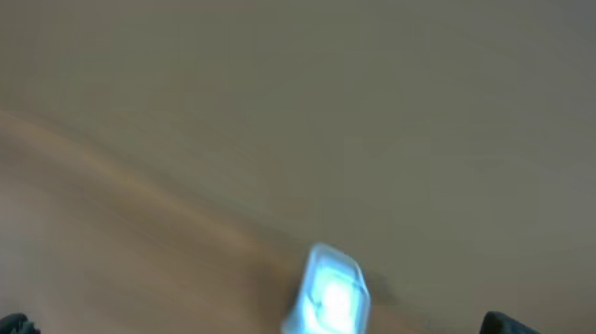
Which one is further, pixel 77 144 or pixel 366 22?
pixel 77 144

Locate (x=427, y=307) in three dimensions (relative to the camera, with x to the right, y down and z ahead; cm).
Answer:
(22.6, 24.9, 79.0)

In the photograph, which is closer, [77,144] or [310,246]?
[77,144]

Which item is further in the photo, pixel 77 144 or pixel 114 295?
pixel 77 144

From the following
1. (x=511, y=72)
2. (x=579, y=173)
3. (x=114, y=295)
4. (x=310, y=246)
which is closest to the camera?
(x=114, y=295)

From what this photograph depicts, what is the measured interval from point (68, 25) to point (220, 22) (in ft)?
0.708

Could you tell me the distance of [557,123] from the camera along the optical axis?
23.15 inches

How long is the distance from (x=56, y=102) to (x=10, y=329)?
2.178ft

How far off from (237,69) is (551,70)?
1.267 ft

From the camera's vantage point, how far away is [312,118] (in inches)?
24.43

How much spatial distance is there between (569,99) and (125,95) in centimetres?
59.0

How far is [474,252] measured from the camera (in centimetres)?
71.2

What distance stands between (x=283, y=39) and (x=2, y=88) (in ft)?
1.475

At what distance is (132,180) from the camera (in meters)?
0.667

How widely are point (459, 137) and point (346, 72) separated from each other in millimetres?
178

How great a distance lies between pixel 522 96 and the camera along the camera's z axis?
57.4 cm

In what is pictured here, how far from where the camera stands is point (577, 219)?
2.166 ft

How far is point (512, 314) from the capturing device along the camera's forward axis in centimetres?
77.5

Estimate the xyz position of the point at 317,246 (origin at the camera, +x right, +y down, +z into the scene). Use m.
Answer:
(0.031, 0.135, 0.746)

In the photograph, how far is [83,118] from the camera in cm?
66.0

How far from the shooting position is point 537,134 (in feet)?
1.963

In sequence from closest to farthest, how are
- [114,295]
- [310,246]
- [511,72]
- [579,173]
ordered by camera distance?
1. [114,295]
2. [511,72]
3. [579,173]
4. [310,246]

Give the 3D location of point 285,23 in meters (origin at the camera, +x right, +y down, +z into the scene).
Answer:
(-0.018, -0.179, 0.555)
